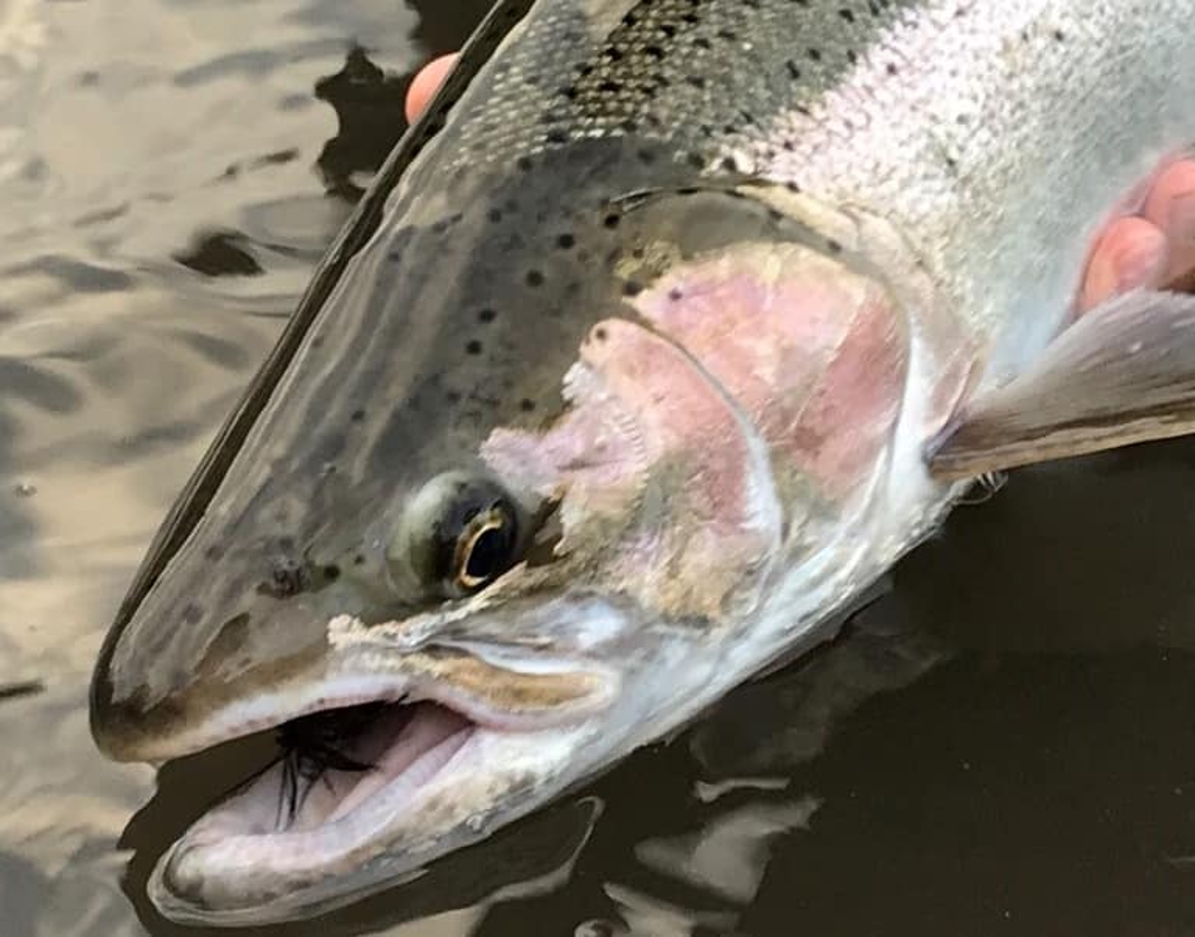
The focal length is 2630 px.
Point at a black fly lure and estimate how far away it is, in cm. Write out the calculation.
Location: (319, 751)
Opposite edges: (279, 825), (377, 702)
Size in pixels = sqrt((377 - 279)**2 + (825 - 702)**2) = 157 px
True size ~ 2.9 cm
Depth = focal length * true size / size in pixels = 2630 * 2.9 / 157 = 48.6 cm
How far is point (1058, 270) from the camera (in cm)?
58.5
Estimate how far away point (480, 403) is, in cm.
48.6
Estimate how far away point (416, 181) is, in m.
0.525
